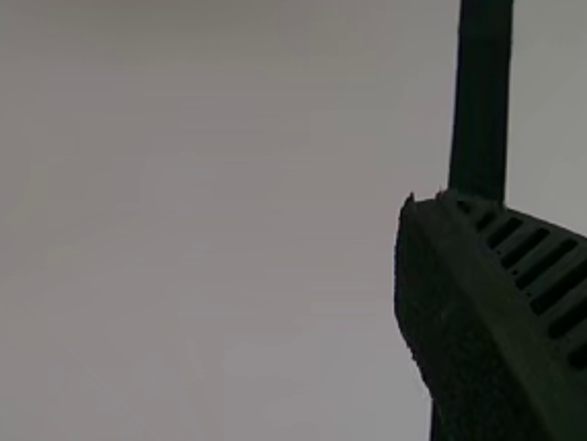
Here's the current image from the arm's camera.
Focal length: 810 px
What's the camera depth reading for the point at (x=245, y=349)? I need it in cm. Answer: Approximately 28.9 centimeters.
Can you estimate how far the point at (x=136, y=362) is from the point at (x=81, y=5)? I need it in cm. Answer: Approximately 13.9 centimeters.
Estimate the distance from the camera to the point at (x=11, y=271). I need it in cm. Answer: Approximately 29.3 centimeters.
